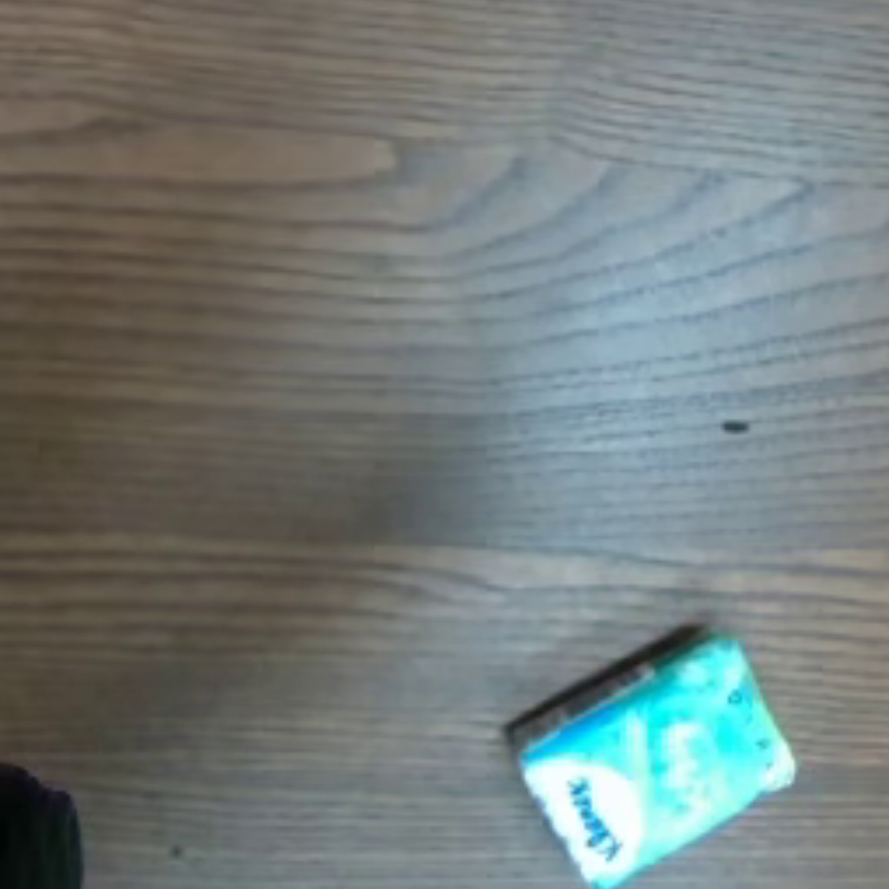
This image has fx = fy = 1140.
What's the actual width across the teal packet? 7.3 cm
